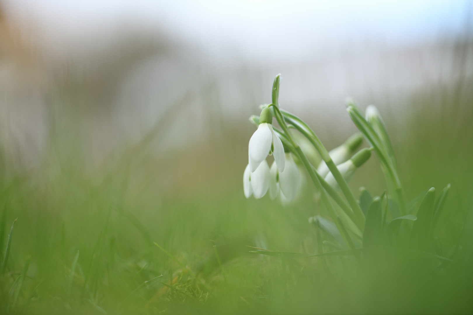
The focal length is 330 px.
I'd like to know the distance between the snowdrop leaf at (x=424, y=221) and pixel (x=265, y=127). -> 0.069 m.
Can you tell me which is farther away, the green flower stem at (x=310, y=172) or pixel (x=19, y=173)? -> Pixel (x=19, y=173).
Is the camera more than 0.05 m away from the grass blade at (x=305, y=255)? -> Yes.
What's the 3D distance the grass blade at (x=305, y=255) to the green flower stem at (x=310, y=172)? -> 0.032 m.
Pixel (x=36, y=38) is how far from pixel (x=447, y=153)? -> 0.245 m.
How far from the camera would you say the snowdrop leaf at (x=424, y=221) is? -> 0.123 m.
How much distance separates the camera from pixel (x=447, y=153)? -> 0.190 m.
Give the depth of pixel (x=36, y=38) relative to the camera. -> 0.188 m.
